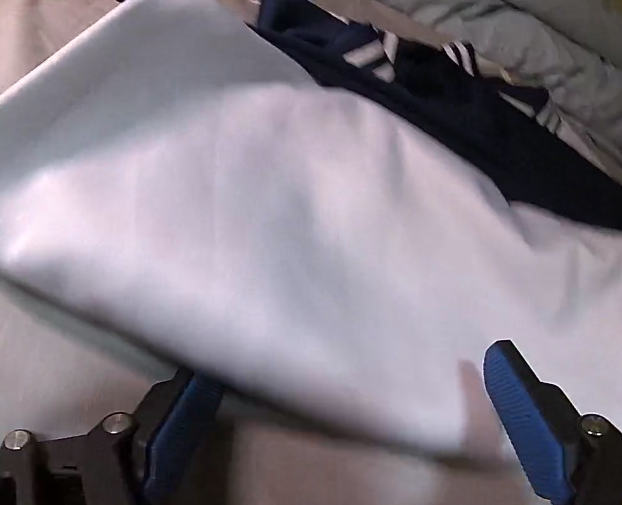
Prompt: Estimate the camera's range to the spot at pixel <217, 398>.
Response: approx. 10.1 centimetres

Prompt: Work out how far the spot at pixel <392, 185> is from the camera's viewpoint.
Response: approx. 15.6 centimetres

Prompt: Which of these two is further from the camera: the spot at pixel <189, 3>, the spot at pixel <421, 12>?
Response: the spot at pixel <421, 12>

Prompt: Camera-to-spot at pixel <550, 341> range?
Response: approx. 14.7 centimetres

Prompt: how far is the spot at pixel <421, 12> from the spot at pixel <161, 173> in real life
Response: approx. 49.8 centimetres

